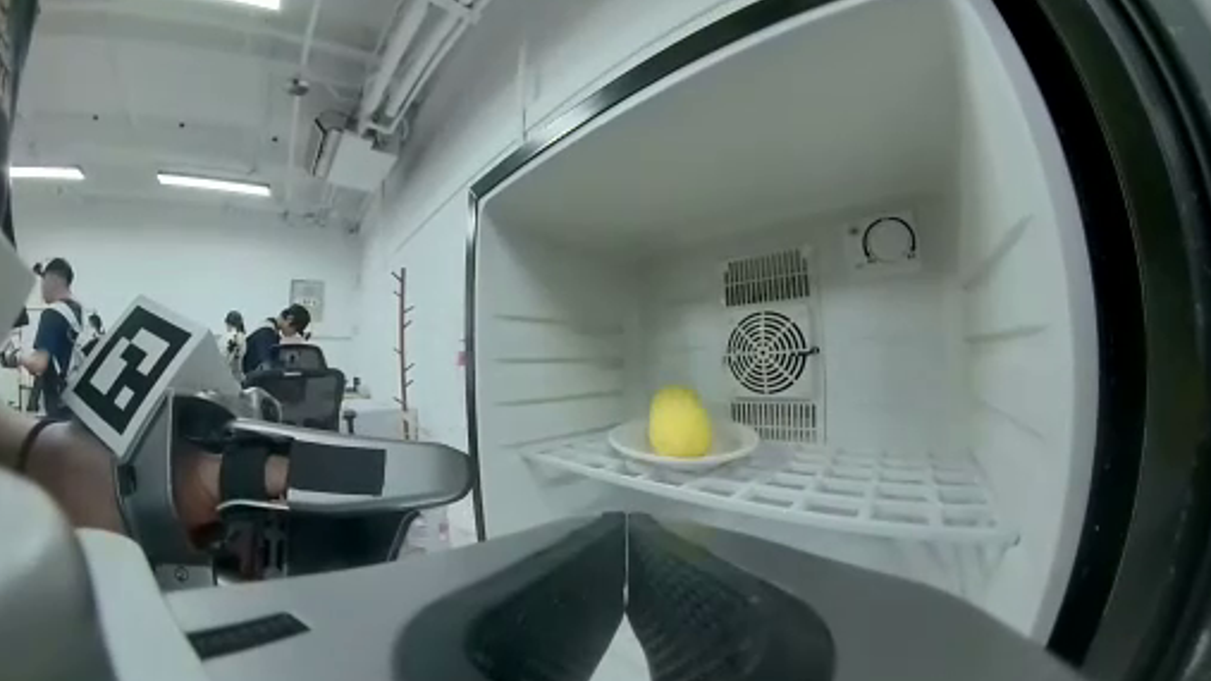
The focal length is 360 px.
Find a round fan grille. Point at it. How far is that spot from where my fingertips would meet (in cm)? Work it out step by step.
Where the fingertips would meet: pixel (605, 502), depth ≈ 10.7 cm
Round fan grille: pixel (765, 352), depth ≈ 33.1 cm
Forward = object depth - fingertip depth = 33.1 - 10.7 = 22.4 cm
Right of the fingertips ≈ 13.9 cm
Down from the fingertips ≈ -3.4 cm
Straight-line distance = √(forward² + right² + down²) = √(22.4² + 13.9² + (-3.4)²) = 26.6 cm
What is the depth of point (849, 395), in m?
0.28
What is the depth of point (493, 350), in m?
0.31
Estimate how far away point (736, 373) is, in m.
0.35
